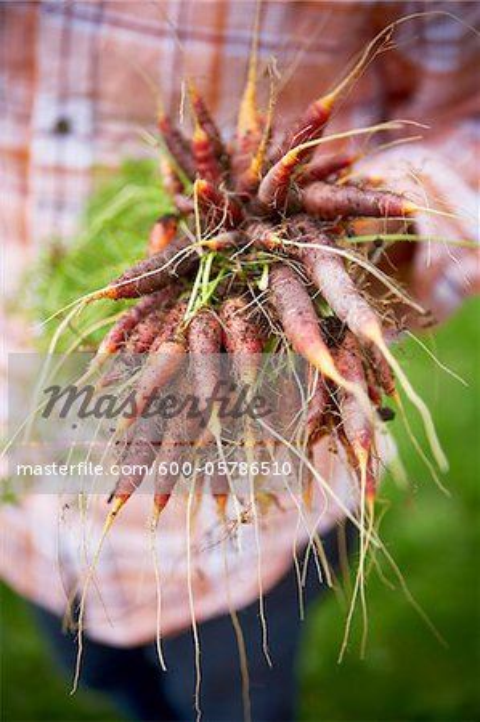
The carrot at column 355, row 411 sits 697 millimeters from the camera.
